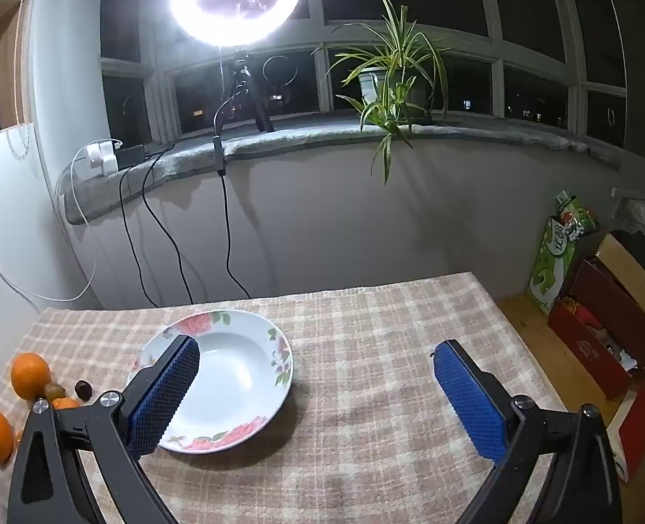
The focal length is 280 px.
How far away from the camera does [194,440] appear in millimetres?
185

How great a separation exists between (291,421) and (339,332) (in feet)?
0.405

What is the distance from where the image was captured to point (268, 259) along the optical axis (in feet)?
1.833

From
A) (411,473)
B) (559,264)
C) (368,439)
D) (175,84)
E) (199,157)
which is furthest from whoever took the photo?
(175,84)

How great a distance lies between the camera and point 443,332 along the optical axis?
300mm

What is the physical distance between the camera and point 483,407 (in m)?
0.067

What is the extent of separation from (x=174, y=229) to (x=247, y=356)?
0.349 m

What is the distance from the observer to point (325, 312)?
1.158 feet

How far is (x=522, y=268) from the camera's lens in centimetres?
62.8

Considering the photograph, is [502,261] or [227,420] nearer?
[227,420]

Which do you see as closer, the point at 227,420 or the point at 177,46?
the point at 227,420

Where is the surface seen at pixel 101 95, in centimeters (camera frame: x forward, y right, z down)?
(54.6, -66.6, -50.4)

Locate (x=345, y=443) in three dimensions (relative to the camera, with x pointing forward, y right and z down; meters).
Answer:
(0.204, 0.020, 0.153)

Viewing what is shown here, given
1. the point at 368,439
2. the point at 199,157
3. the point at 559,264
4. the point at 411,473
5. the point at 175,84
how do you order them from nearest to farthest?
1. the point at 411,473
2. the point at 368,439
3. the point at 199,157
4. the point at 559,264
5. the point at 175,84

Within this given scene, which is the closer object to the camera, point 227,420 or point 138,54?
point 227,420

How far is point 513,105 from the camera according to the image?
108.6 centimetres

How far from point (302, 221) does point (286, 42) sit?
91.0 centimetres

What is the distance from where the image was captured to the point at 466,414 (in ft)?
0.249

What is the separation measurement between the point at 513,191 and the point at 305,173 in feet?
1.505

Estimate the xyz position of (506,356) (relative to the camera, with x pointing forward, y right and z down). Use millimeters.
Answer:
(250, 202, 103)

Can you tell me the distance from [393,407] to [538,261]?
2.138 ft

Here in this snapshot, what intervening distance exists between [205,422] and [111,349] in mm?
205

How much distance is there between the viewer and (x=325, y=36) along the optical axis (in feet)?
2.942
